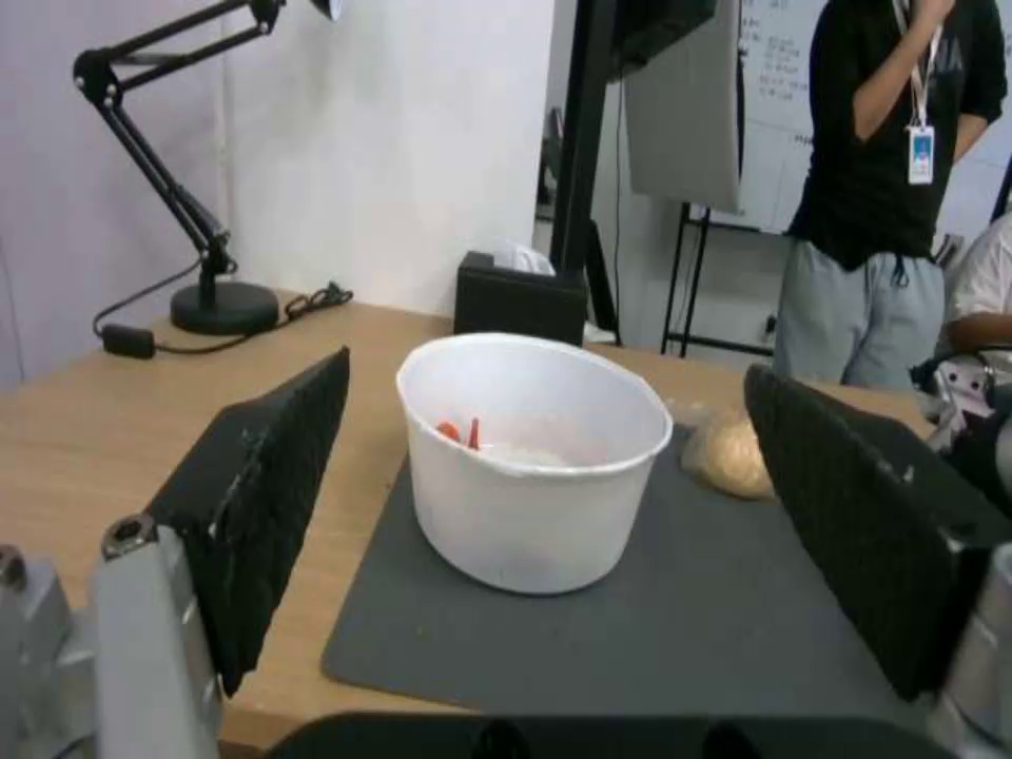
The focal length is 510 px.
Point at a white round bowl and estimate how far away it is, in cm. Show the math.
Location: (531, 514)
Edges: (405, 412), (637, 509)
Span in pixels = √((637 - 405)² + (509 - 412)²) = 251 px
True span ≈ 18.4 cm
Depth = focal length · true span / span in pixels = 510 · 18.4 / 251 = 37.4 cm
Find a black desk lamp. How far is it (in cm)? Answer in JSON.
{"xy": [212, 307], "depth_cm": 72.9}
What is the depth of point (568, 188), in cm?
107.0
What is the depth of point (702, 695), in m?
0.334
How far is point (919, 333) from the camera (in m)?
1.486
